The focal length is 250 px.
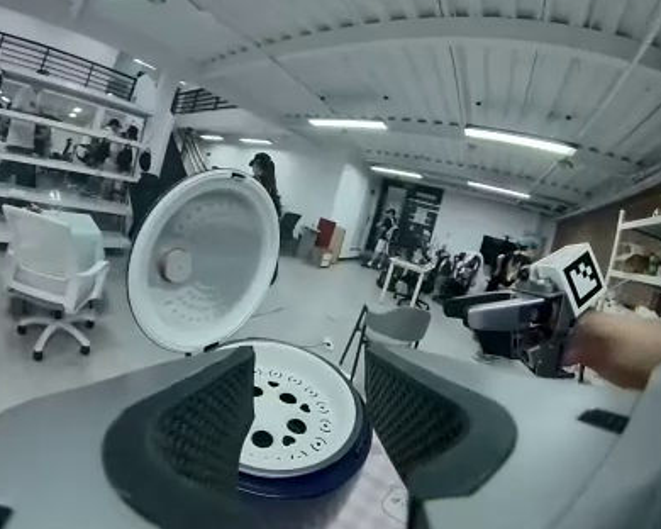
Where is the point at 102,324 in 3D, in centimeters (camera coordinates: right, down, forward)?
(-165.0, 51.1, 148.9)

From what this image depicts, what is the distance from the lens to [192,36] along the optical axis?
2.058 m

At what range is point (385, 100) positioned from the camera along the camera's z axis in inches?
119.18

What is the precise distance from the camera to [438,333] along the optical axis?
367.3cm

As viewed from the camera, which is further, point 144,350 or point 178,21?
point 178,21

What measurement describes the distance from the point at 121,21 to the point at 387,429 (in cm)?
406.8

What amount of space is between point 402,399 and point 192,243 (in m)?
0.309

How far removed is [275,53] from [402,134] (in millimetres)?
2400

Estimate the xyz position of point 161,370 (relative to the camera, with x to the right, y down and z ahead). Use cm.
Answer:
(-5.2, 3.5, 7.0)

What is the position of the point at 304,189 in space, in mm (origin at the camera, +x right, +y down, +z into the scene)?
(-512, -1490, 4902)

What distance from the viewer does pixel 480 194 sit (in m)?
4.628

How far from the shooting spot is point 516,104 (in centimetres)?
222.6

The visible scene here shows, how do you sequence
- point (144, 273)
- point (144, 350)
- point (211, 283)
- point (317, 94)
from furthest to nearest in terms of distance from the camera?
1. point (317, 94)
2. point (144, 350)
3. point (211, 283)
4. point (144, 273)

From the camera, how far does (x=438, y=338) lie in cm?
350.3

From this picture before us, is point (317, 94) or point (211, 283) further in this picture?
point (317, 94)

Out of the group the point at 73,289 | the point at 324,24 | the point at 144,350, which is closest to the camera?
the point at 73,289

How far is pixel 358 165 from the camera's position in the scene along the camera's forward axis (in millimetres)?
4854

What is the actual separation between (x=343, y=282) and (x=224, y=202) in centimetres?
455.8

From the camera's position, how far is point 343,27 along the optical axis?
67.74 inches

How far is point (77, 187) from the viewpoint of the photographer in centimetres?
234.2

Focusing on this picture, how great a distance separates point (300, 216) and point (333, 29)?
3492mm

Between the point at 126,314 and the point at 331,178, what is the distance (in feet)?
13.371

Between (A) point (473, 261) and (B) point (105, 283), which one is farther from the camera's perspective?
(A) point (473, 261)
